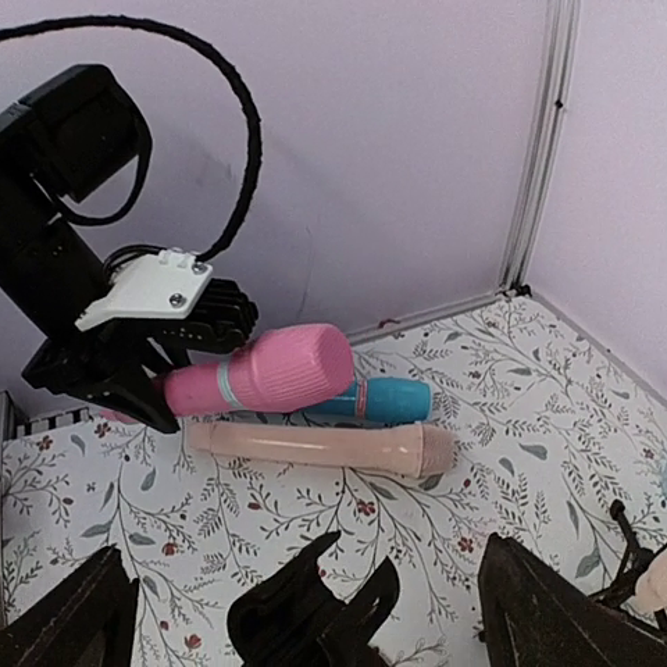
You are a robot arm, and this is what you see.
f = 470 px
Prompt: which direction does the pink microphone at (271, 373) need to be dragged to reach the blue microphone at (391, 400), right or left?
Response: right

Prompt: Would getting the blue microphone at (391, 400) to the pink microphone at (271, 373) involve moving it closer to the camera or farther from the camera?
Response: closer

